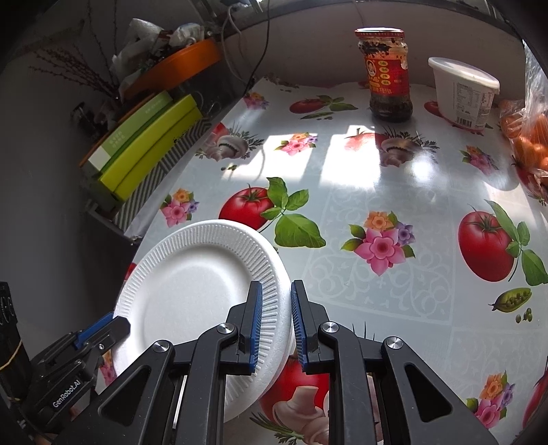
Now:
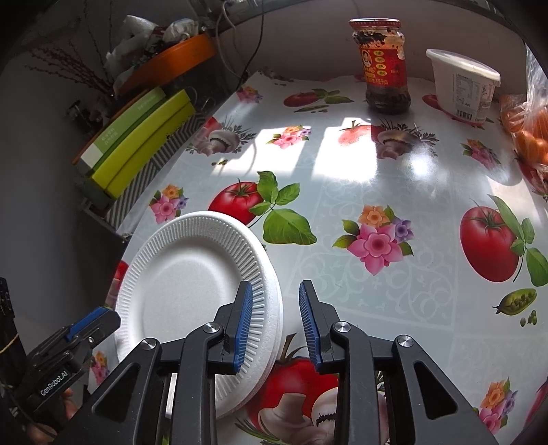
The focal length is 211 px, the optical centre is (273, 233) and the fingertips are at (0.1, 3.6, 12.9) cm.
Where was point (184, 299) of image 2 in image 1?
[192, 303]
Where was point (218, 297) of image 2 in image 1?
[227, 301]
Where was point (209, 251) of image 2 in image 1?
[219, 256]
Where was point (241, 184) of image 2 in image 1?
[251, 189]
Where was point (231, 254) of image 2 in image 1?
[243, 259]
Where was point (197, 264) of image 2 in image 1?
[207, 270]
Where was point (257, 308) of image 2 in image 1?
[270, 310]
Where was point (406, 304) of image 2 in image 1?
[408, 301]
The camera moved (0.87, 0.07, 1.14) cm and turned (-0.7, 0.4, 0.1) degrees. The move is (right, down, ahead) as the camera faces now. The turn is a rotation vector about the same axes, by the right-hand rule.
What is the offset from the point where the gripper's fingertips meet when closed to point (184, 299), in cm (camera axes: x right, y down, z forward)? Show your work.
Match in image 1: (192, 303)
Lens distortion: too large to triangulate
Depth by eye ≈ 15.1 cm
Right of the camera ≈ -7.0 cm
Down from the camera ≈ 5.3 cm
Offset = (right, down, depth) - fingertips = (-7.0, 5.3, 15.1) - (0.1, 3.6, 12.9) = (-7.1, 1.7, 2.2) cm
Between the fingers? no
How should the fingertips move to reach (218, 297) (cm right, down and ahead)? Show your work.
Match in image 1: (227, 301)
Lens distortion: small
Without the rotation = (227, 301) rotated by (0.7, -0.4, -0.1) degrees = (226, 298)
Shift in x = 226 - 218 = 8 px, too small to triangulate
Depth by eye ≈ 14.5 cm
Right of the camera ≈ -4.0 cm
Down from the camera ≈ 4.7 cm
Offset = (right, down, depth) - fingertips = (-4.0, 4.7, 14.5) - (0.1, 3.6, 12.9) = (-4.1, 1.1, 1.6) cm
Between the fingers? maybe
